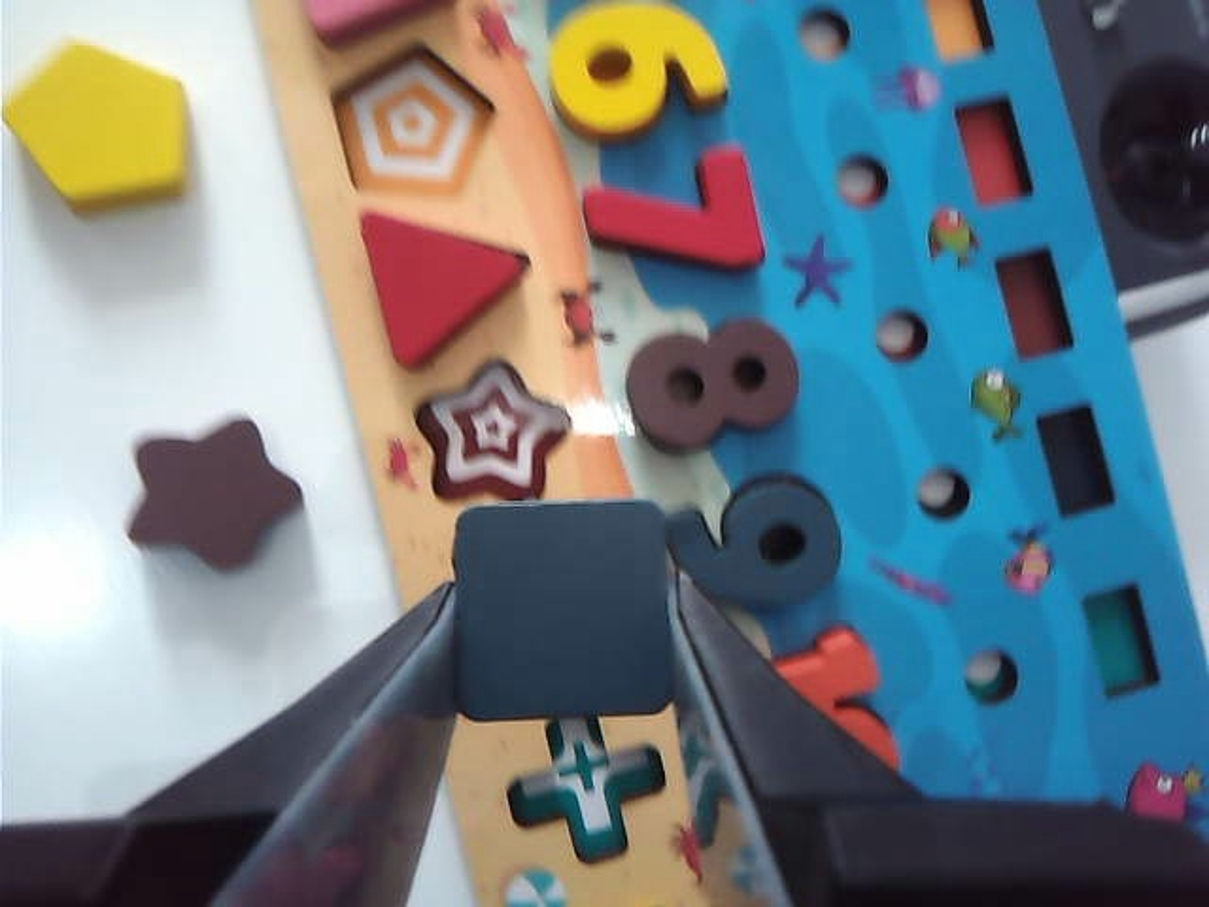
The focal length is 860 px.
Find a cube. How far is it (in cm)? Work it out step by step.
Location: (561, 609)
Edge pixels: (559, 502), (566, 719)
Size in pixels = √((566 - 559)² + (719 - 502)²) = 217 px
Real size ≈ 3.1 cm
Depth = focal length · real size / size in pixels = 860 · 3.1 / 217 = 12.3 cm
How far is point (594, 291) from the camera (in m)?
0.196
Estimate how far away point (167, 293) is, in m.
0.189
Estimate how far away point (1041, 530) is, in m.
0.202
